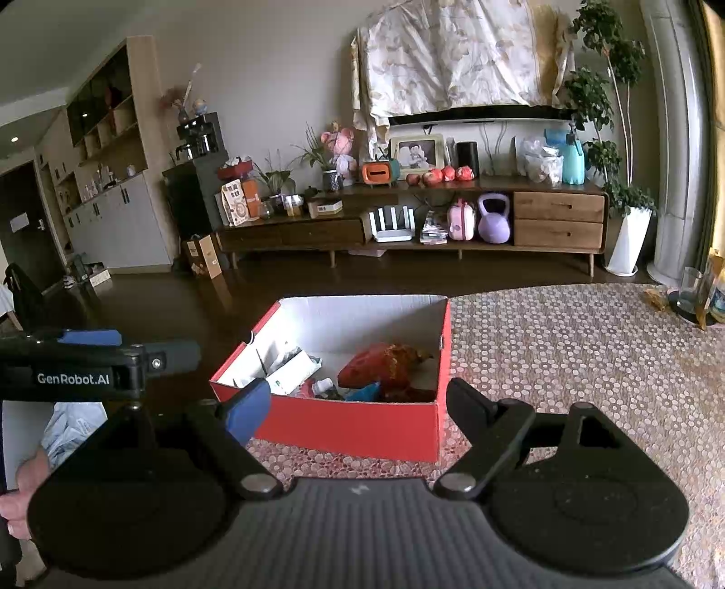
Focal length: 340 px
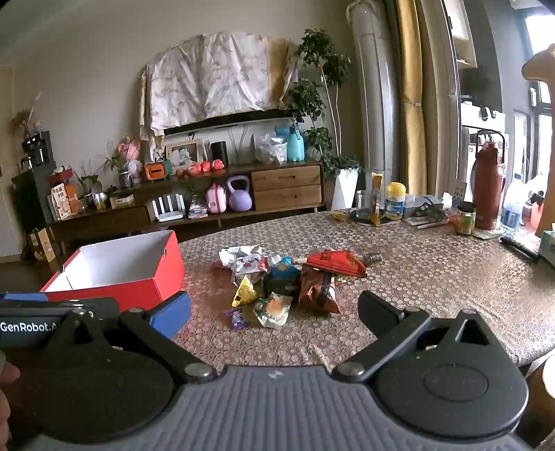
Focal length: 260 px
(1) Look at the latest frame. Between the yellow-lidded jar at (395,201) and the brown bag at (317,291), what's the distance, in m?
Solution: 0.46 meters
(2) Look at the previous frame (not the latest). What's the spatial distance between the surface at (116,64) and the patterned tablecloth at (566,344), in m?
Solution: 3.79 meters
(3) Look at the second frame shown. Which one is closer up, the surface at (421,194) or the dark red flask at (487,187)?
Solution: the dark red flask at (487,187)
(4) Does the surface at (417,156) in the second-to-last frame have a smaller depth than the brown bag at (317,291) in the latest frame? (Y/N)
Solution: N
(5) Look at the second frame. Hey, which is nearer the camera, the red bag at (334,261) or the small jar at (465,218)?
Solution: the red bag
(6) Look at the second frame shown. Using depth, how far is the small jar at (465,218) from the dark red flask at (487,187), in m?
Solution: 0.14 meters
